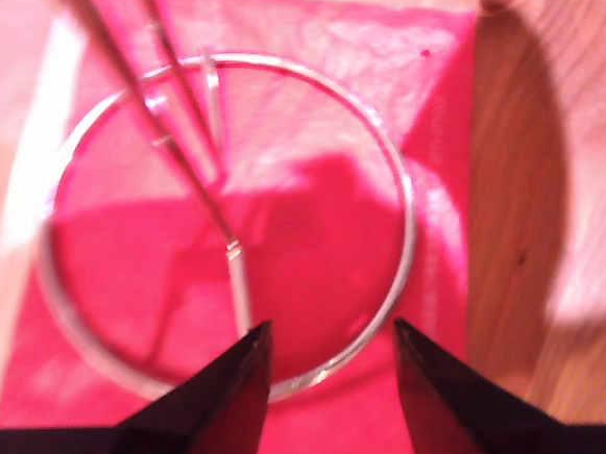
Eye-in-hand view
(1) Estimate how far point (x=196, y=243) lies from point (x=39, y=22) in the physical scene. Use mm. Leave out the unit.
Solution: 117
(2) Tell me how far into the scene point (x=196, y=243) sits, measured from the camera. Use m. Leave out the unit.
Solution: 0.172
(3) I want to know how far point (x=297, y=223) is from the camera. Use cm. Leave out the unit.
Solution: 17.3
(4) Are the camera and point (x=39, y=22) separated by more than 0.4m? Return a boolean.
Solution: false
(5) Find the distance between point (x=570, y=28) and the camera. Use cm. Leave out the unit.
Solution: 19.0
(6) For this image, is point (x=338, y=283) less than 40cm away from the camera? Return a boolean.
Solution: true
